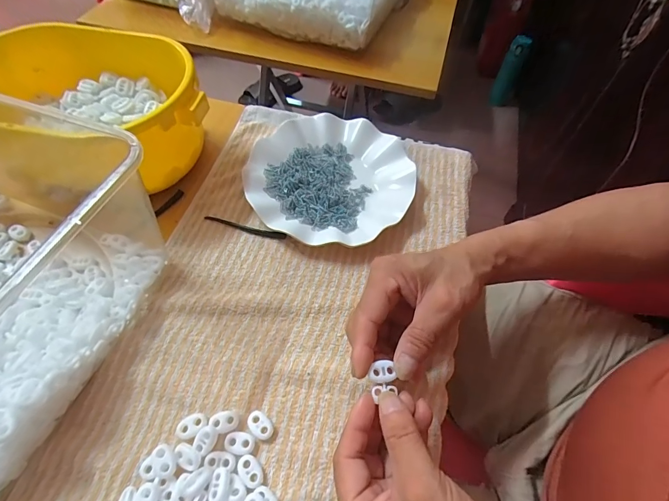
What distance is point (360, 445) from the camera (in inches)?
9.39

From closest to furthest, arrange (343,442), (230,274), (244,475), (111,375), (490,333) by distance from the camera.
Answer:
(343,442) → (244,475) → (111,375) → (230,274) → (490,333)

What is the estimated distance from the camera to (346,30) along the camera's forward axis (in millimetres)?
531

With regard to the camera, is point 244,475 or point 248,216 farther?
point 248,216

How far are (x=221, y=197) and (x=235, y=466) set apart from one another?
26.2 centimetres

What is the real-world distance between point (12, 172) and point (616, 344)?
2.159ft

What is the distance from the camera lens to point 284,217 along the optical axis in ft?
1.236

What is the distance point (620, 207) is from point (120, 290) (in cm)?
44.3

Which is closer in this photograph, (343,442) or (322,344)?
(343,442)

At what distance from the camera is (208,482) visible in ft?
0.840

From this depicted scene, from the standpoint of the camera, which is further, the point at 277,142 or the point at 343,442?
the point at 277,142

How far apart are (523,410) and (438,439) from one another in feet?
0.496

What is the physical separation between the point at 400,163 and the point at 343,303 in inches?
7.10

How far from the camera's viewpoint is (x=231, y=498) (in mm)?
249

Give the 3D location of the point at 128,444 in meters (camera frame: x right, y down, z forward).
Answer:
(-0.155, 0.146, 0.275)

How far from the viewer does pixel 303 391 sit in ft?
0.984

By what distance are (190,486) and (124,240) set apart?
22.3 cm

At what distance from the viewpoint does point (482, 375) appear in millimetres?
389

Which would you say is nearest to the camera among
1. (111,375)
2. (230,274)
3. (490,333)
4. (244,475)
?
(244,475)

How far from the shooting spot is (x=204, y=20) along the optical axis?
1.933 ft

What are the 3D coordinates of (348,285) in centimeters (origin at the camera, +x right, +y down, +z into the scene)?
(1.3, 3.4, 35.3)

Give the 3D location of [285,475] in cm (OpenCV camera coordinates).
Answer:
(-3.6, 16.5, 26.9)

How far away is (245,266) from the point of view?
0.361 metres
